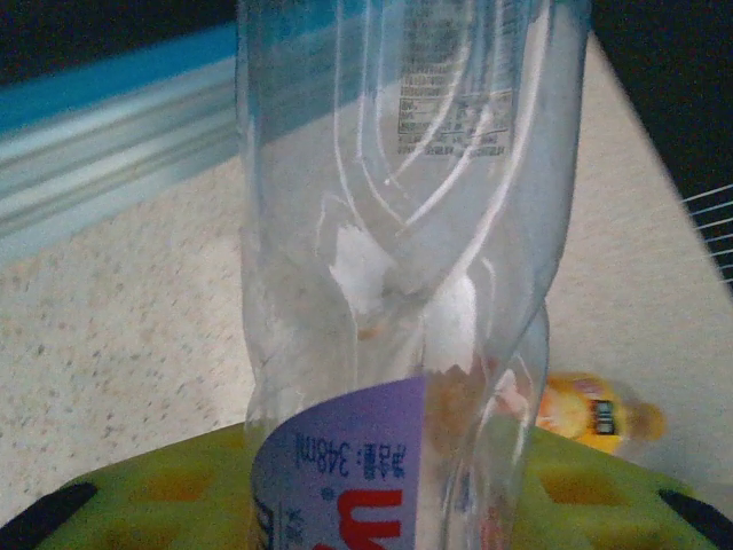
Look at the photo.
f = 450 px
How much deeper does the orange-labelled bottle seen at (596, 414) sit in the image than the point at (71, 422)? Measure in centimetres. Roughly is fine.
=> 8
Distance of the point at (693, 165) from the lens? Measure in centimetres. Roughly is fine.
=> 48
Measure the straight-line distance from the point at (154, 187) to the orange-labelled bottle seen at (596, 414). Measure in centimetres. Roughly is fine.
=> 30
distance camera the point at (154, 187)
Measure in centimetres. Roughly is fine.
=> 25
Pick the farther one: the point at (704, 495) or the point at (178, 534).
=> point at (704, 495)
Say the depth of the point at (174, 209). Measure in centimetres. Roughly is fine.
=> 25
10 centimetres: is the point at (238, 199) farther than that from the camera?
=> yes
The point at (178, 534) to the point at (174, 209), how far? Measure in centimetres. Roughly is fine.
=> 22
